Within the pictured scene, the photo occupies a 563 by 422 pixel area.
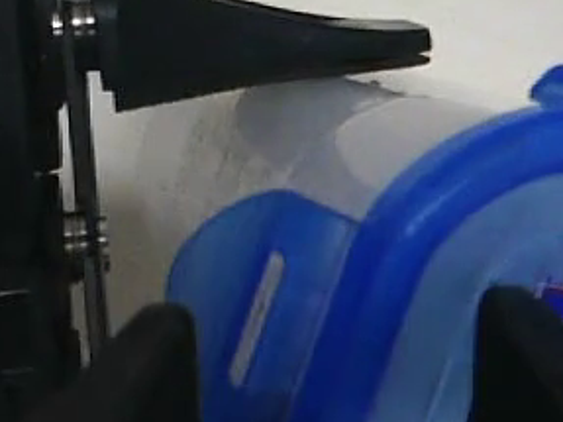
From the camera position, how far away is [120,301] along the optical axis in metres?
0.29

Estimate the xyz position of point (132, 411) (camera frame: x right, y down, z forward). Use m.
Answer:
(-0.013, 0.018, 0.089)

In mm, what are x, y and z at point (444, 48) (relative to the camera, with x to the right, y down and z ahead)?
(48, -48, 284)

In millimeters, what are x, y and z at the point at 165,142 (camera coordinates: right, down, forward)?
(-35, -21, 292)

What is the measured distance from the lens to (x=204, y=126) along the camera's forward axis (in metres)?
0.29

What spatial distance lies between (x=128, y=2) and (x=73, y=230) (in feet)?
0.12

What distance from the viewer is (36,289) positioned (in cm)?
15.3

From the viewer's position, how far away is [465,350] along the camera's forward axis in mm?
121

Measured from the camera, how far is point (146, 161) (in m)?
0.29

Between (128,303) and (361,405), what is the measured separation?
0.19 m

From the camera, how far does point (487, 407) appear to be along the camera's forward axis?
0.11 m

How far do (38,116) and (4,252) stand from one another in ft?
0.07

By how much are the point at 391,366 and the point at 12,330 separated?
0.218ft

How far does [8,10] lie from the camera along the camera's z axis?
141mm

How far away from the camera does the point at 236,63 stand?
153mm

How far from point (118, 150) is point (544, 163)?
19.3cm

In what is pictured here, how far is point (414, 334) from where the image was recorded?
0.12 meters
